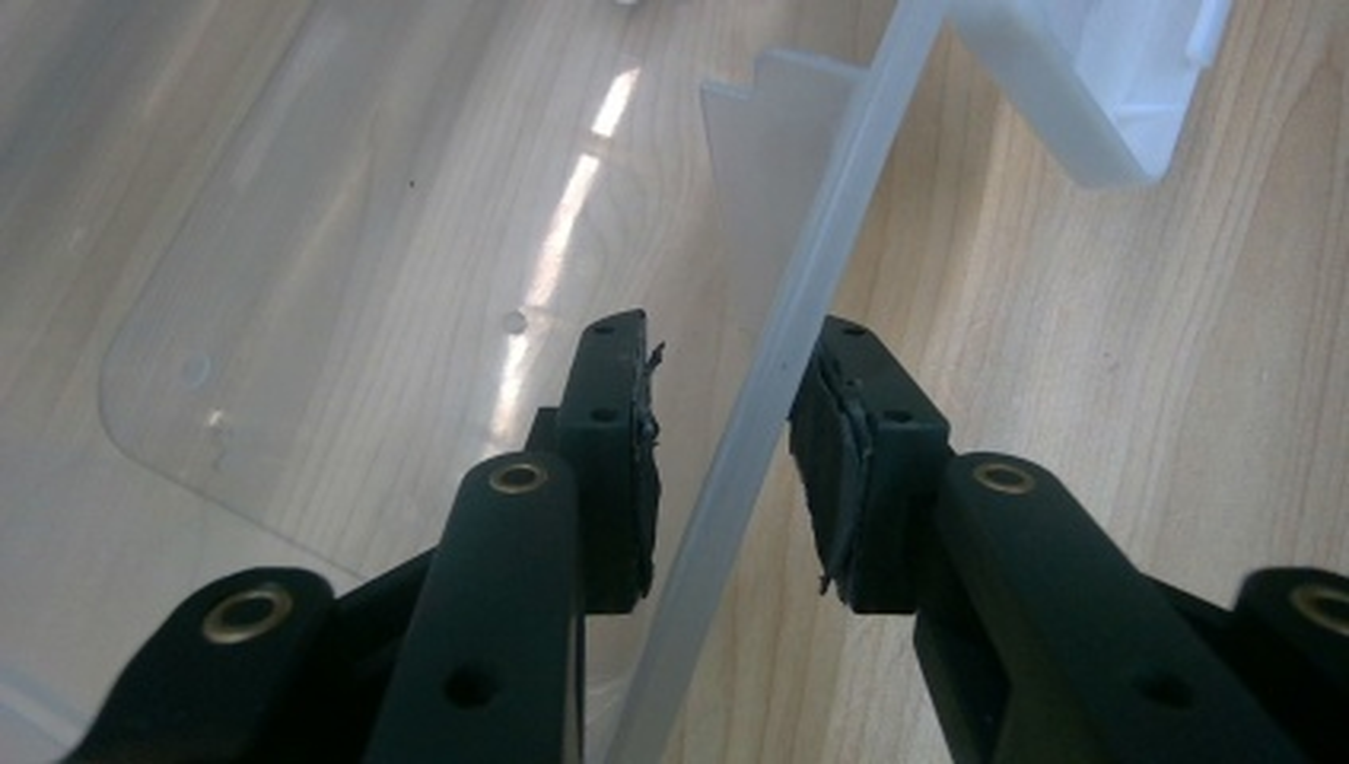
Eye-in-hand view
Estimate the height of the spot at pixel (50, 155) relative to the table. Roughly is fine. About 0.00 m
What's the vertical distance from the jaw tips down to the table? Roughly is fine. About 0.05 m
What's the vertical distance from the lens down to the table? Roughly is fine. About 0.16 m
